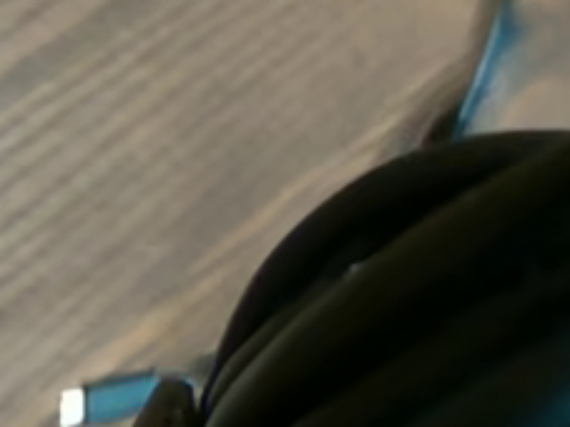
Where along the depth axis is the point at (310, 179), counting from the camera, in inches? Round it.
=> 16 in
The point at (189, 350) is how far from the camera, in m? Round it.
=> 0.32 m
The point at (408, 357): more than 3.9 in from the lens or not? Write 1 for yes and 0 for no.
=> 0
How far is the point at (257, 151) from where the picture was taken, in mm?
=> 375 mm
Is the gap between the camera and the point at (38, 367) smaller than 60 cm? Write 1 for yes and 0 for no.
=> 1
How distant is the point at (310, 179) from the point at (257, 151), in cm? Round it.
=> 4 cm
